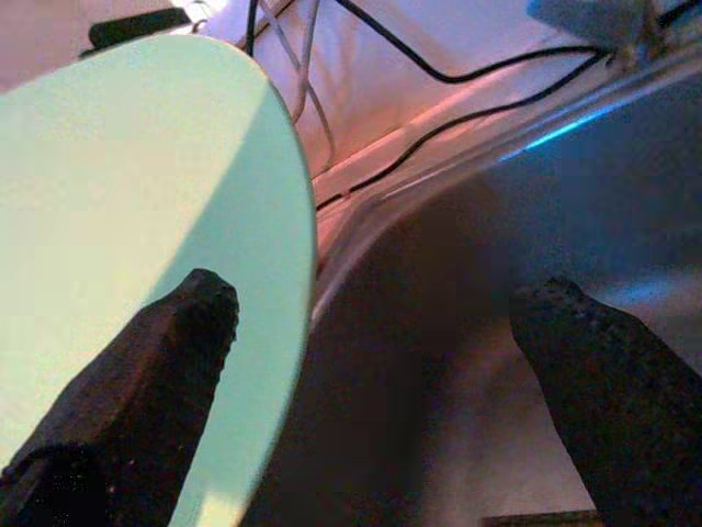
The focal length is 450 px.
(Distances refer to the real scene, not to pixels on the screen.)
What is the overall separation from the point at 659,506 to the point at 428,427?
12.62 inches

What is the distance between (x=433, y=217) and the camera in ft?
1.240

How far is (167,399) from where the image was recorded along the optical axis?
0.218 ft

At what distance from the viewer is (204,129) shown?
179 millimetres

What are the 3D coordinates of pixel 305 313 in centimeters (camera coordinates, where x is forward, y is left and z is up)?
(13.0, 1.4, -1.6)

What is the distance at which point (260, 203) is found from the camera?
0.156m

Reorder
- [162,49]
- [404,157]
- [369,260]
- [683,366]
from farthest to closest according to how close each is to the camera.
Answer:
1. [404,157]
2. [369,260]
3. [162,49]
4. [683,366]

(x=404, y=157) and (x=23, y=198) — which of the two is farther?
(x=404, y=157)

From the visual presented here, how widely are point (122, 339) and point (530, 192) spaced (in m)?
0.338

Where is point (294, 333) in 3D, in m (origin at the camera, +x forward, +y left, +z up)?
(0.127, 0.017, -0.022)

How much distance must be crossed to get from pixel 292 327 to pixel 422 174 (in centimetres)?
31.6

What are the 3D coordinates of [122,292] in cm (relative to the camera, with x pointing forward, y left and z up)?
(17.2, 9.0, -1.4)

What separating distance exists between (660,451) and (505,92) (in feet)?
1.270

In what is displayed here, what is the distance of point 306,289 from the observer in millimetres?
133

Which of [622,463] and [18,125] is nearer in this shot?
[622,463]

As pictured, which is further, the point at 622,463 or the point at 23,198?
the point at 23,198

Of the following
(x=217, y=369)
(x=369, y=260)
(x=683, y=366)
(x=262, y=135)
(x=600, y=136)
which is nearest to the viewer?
(x=683, y=366)

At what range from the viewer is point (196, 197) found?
17.3 cm

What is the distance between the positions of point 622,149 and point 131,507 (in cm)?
35.3

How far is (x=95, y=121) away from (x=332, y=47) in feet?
0.913

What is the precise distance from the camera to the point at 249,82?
172 millimetres

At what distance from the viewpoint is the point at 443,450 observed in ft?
1.172

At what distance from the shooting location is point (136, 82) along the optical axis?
200 mm
